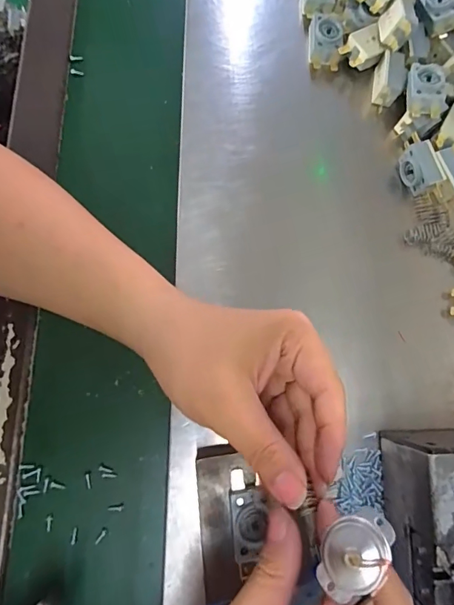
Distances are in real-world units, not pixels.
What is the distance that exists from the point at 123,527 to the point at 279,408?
148mm

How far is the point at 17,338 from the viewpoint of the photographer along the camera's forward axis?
0.337 meters

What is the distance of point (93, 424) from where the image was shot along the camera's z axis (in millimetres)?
329

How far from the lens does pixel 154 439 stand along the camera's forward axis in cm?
32.8

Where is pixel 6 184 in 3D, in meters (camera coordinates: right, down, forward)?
(-0.139, -0.077, 0.287)

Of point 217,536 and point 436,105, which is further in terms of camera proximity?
point 436,105

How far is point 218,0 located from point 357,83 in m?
0.147

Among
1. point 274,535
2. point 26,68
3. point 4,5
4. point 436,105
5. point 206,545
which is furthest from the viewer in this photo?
point 4,5

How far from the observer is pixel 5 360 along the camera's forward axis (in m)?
0.334

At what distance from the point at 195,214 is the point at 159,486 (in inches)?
7.82

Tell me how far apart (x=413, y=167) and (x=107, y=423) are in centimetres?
30.6

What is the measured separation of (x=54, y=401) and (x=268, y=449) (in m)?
0.183

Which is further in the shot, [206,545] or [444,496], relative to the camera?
[206,545]

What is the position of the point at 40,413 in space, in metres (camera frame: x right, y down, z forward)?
(-0.130, 0.077, 0.331)

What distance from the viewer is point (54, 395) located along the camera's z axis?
33.2cm

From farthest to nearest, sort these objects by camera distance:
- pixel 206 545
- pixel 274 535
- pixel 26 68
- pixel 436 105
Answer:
pixel 26 68 → pixel 436 105 → pixel 206 545 → pixel 274 535

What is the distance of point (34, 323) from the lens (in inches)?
13.39

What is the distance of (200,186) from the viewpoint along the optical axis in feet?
1.115

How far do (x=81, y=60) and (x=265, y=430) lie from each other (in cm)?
35.4

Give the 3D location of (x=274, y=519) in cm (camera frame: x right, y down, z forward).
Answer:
(2.4, 10.3, 21.5)

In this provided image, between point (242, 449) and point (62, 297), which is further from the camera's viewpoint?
point (62, 297)

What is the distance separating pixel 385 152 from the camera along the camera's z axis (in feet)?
1.169

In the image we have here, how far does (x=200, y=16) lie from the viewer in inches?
14.54
